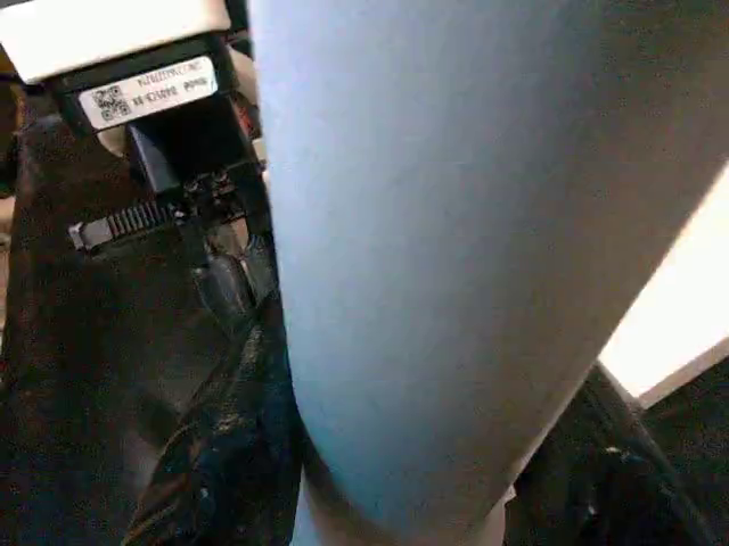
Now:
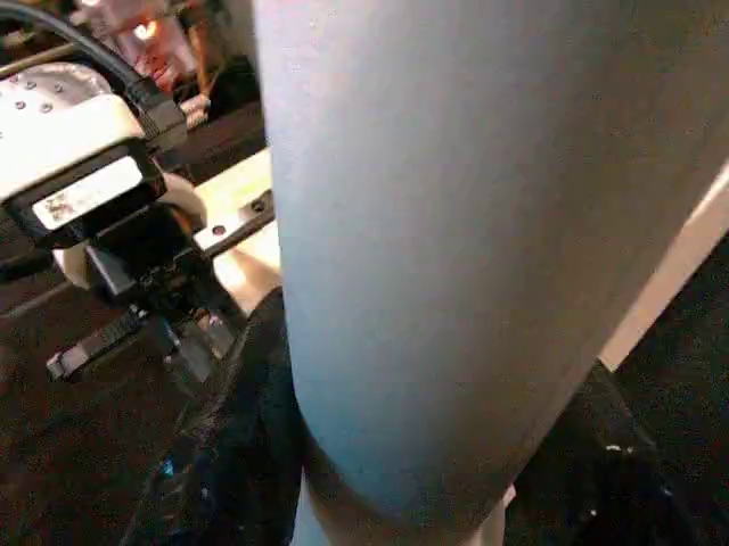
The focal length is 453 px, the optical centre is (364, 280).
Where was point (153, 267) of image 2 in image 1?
[201, 174]
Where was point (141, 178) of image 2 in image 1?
[214, 89]
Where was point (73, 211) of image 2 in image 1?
[126, 111]
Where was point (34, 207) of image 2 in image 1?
[81, 97]
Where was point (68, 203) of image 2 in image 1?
[122, 100]
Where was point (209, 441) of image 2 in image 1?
on the gripper
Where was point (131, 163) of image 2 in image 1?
[206, 66]
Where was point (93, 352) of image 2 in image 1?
[118, 232]
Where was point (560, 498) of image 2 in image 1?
on the gripper
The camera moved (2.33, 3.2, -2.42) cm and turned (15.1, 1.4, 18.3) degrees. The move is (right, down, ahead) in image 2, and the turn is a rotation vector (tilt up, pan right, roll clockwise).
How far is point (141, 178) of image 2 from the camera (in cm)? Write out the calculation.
Same point in image 1: (214, 89)
Lens distortion: small
Corrected for the turn = (214, 89) rotated by (-15.1, -1.4, -18.3) degrees = (179, 269)
Shift in y = 269 - 178 = 91 px
Pixels from centre = 269 - 280 = -11 px
Depth = (focal length * move down - pixels from centre * move ahead) / shift = (453 * 3.2 - (-11) * (-2.42)) / 91 = (1449.6 - 26.62) / 91 = 1422.98 / 91 = 15.6 cm
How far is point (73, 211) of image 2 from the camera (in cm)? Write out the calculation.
Same point in image 1: (126, 111)
Lens distortion: small
Corrected for the turn = (126, 111) rotated by (-15.1, -1.4, -18.3) degrees = (100, 315)
Shift in y = 315 - 211 = 104 px
Pixels from centre = 315 - 280 = 35 px
Depth = (focal length * move down - pixels from centre * move ahead) / shift = (453 * 3.2 - 35 * (-2.42)) / 104 = (1449.6 - (-84.7)) / 104 = 1534.3 / 104 = 14.8 cm
